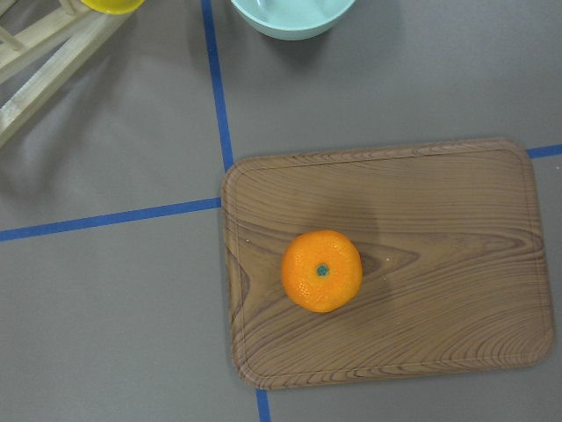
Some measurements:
Q1. How far into the scene is the wooden board, counting from the camera?
A1. 39 centimeters

Q2. Is the wooden board's width bigger than 14 centimeters?
A2. yes

Q3. Teleop here, how wide is the orange so I can set the jaws?
A3. 7 centimeters

